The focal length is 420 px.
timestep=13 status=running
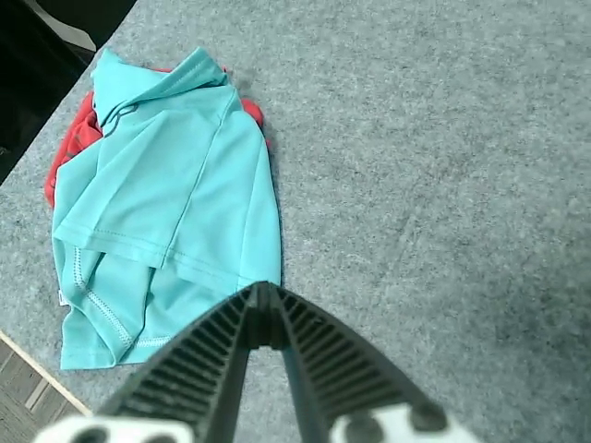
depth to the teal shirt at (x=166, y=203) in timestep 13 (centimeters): 32
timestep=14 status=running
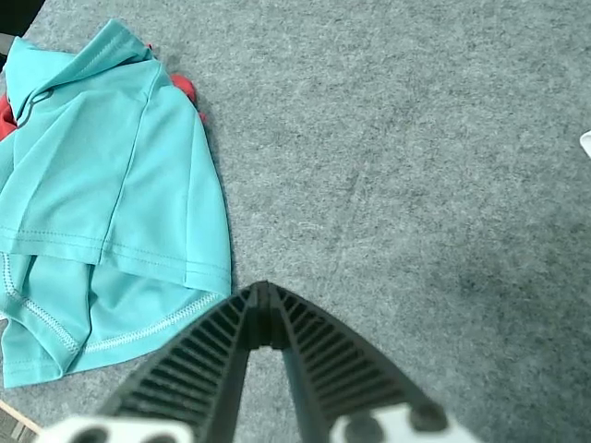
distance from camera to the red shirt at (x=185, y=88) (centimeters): 33
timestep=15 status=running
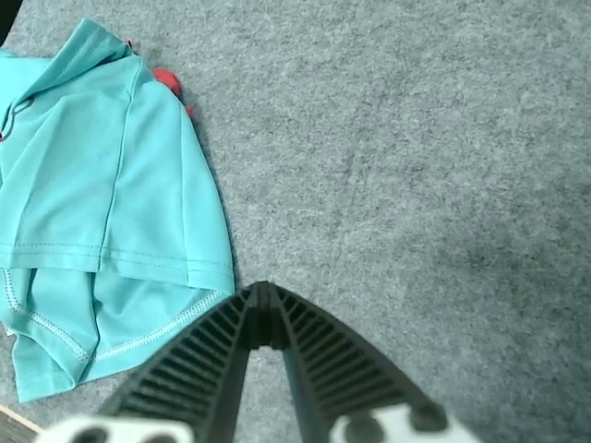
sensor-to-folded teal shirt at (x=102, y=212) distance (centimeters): 29
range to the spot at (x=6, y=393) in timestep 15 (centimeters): 31
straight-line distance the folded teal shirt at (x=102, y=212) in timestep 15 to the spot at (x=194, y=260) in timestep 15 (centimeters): 7
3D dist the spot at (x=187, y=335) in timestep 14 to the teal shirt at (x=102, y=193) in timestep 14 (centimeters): 22
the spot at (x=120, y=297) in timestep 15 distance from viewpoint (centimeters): 29
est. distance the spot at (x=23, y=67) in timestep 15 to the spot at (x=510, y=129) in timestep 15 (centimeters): 34
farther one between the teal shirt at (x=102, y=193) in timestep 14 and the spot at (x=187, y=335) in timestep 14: teal shirt at (x=102, y=193) in timestep 14
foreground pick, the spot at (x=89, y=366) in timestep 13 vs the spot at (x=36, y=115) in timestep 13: spot at (x=89, y=366) in timestep 13
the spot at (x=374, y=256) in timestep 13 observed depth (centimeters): 30
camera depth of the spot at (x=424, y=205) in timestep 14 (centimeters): 27
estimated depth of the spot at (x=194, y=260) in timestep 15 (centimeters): 28
